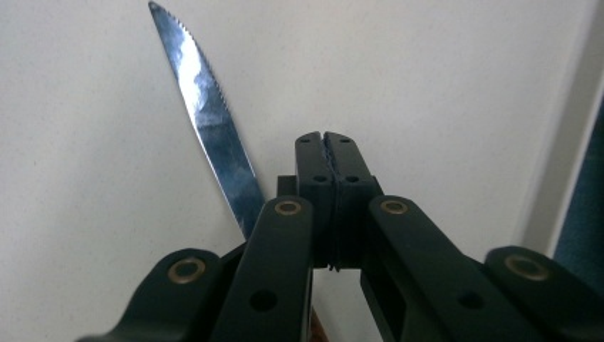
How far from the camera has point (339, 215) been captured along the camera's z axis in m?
0.081

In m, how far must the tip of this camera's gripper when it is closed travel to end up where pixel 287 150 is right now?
0.023

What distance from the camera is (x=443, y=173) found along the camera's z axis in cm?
13.4

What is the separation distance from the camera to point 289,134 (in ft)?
0.421

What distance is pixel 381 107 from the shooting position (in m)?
0.133

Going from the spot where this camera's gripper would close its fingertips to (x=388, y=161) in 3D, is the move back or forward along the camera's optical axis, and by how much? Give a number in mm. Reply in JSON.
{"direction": "forward", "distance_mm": 24}

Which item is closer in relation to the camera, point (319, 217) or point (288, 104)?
point (319, 217)

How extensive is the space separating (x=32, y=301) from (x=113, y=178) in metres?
0.052

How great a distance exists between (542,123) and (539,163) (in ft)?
0.062

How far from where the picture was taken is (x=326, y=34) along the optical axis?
13.3cm

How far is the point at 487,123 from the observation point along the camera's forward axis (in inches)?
5.44

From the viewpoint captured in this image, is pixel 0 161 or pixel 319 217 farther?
pixel 0 161

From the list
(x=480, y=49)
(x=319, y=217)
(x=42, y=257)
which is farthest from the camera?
(x=480, y=49)

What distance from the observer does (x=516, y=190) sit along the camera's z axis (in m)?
0.137

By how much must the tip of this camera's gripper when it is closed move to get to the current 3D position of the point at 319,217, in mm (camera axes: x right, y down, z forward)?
(0, 17, -27)

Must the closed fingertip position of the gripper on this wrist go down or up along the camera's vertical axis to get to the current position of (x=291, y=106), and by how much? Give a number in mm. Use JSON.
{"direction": "up", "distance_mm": 23}

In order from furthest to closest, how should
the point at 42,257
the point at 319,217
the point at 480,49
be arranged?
the point at 480,49 > the point at 42,257 > the point at 319,217

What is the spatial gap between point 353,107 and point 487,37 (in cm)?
7.3

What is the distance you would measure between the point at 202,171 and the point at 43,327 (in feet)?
0.263

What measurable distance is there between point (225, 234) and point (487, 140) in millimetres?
121

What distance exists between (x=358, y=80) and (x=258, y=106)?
44 mm

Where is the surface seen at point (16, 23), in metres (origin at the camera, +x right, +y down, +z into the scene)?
(-0.111, -0.057, 0.119)

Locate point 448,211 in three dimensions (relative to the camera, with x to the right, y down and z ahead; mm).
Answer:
(63, 17, 133)

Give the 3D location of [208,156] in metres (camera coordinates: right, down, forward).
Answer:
(-0.037, -0.006, 0.124)

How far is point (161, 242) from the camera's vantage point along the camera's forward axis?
12.0cm

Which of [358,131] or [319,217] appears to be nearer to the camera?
[319,217]

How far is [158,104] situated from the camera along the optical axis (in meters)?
0.123
